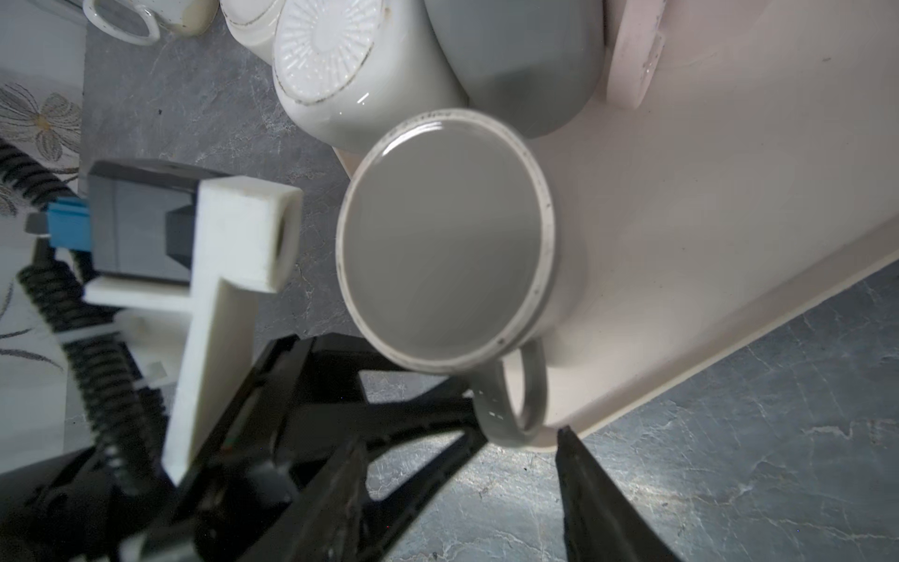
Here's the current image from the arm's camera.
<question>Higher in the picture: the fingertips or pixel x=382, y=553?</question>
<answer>In the picture, the fingertips appear higher than pixel x=382, y=553.</answer>
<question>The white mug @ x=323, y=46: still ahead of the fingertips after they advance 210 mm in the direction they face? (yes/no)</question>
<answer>No.</answer>
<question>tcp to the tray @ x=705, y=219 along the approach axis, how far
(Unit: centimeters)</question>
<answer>Around 9.2 cm forward.</answer>
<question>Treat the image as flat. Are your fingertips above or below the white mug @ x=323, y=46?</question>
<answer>The fingertips appear below the white mug @ x=323, y=46 in the image.</answer>
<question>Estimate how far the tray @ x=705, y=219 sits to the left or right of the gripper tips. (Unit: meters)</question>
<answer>It comes to 0.124 m to the right.</answer>
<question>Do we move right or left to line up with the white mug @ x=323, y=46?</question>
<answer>Left, no doubt.</answer>
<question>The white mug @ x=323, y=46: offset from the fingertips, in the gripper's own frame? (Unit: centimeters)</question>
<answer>Move 6.7 cm to the left, 11.1 cm up and 12.3 cm forward.</answer>
